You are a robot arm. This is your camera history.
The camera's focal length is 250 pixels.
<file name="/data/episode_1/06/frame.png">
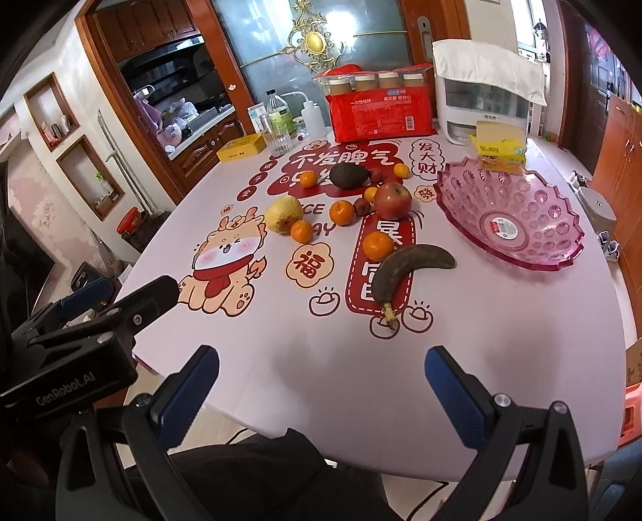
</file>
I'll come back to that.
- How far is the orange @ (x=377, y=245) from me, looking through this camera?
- 34.6 cm
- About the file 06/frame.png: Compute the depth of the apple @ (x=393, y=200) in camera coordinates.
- 37.0 cm
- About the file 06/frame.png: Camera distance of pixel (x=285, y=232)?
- 44.2 cm
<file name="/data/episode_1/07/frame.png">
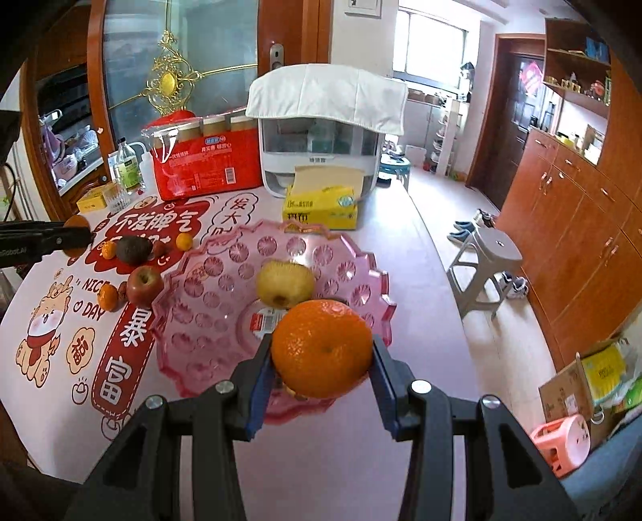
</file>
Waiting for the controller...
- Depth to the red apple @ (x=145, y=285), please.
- 28.4 cm
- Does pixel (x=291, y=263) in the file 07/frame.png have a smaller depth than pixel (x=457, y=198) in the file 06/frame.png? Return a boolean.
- True
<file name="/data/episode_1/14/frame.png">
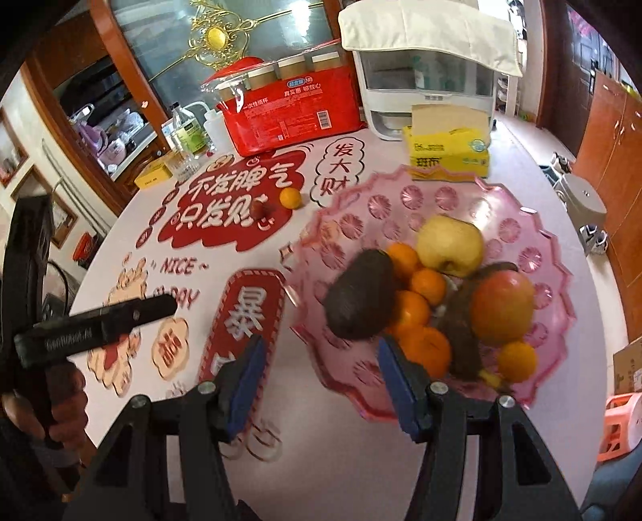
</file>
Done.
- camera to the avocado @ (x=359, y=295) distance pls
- 17.9 cm
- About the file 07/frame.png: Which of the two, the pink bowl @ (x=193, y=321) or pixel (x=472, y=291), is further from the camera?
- Pixel (x=472, y=291)
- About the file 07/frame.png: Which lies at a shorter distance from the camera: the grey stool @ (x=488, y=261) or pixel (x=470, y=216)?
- The grey stool @ (x=488, y=261)
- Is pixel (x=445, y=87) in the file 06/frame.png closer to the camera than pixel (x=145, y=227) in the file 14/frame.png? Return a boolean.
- True
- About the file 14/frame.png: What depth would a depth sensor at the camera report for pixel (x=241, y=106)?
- 39.3 cm
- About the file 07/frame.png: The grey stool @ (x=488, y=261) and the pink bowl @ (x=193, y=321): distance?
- 119.5 cm
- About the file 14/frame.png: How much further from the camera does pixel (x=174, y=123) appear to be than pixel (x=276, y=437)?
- 31.1 cm
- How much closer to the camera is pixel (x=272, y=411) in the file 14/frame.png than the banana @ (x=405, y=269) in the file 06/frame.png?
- 10.6 cm
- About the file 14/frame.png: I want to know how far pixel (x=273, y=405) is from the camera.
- 22.3 cm
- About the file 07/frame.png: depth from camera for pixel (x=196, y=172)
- 50.0 cm
